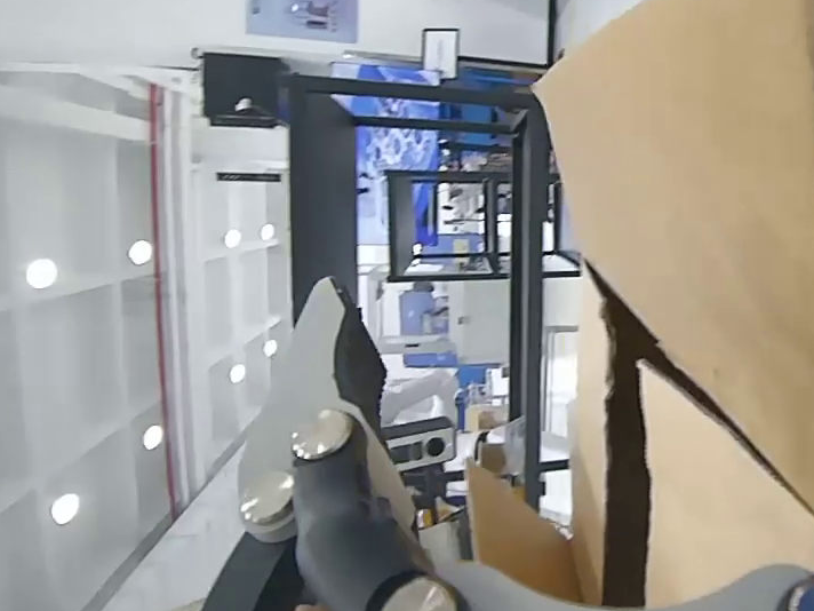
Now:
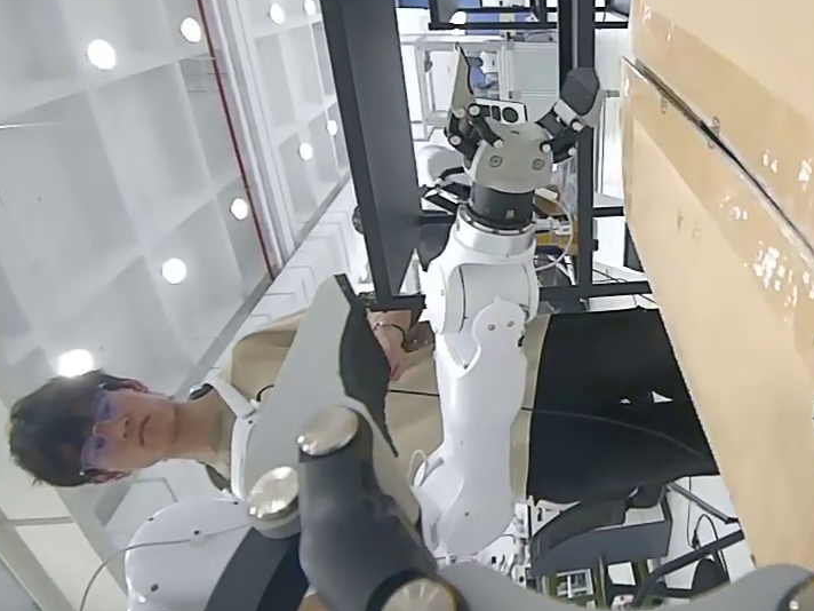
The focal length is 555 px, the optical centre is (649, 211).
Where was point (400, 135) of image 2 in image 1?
hidden
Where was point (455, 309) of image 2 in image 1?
out of view
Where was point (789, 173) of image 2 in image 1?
out of view
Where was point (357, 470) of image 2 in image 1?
on the gripper
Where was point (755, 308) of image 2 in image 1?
out of view
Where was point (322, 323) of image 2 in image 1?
on the gripper
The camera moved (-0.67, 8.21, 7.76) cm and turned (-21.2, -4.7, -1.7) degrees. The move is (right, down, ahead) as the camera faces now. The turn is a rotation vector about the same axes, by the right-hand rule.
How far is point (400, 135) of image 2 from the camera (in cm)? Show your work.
Match in image 1: hidden, so can't triangulate
Estimated depth ≈ 90.5 cm
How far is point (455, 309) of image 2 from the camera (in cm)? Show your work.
Match in image 1: out of view, so can't triangulate
Estimated depth ≈ 51.1 cm
